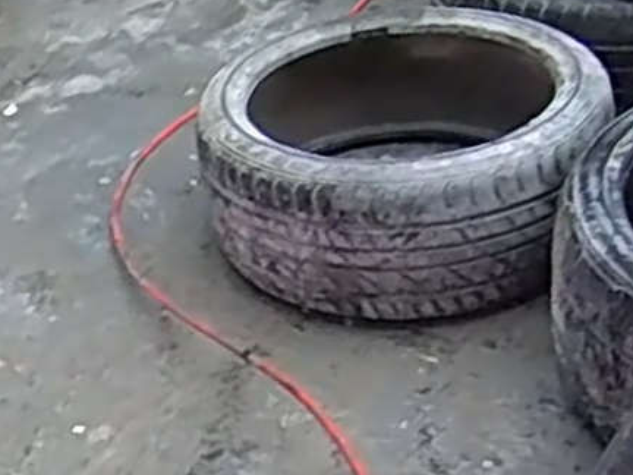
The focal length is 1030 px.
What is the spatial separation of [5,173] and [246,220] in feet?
2.339

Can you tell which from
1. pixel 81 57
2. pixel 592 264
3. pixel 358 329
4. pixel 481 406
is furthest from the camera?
pixel 81 57

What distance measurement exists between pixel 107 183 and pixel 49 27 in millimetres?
922

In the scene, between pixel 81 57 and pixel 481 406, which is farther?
pixel 81 57

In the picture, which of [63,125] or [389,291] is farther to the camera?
[63,125]

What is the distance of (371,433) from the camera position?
1.247 meters

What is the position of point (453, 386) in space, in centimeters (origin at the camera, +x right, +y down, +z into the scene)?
(17.1, 18.6, 129.7)

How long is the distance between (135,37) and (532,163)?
4.477ft

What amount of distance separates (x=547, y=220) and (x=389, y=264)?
0.690ft

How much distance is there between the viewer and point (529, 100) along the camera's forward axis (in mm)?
1861

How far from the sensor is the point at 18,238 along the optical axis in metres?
1.710

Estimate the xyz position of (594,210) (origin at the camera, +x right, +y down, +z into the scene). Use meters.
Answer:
(0.304, -0.030, 1.141)

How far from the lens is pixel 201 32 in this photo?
7.549 ft

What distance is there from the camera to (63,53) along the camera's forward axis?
7.665ft

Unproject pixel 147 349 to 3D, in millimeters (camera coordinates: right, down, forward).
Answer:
(-232, 154, 1412)

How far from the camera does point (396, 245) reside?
4.298 feet

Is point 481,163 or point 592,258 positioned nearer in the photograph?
point 592,258

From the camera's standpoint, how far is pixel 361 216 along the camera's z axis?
129.6cm

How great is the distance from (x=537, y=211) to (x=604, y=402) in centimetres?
29.6

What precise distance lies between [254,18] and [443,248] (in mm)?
1351

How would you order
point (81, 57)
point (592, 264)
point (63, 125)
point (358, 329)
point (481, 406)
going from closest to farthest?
point (592, 264)
point (481, 406)
point (358, 329)
point (63, 125)
point (81, 57)

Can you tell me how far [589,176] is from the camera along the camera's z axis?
3.962 feet

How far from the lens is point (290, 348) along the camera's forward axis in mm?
1398
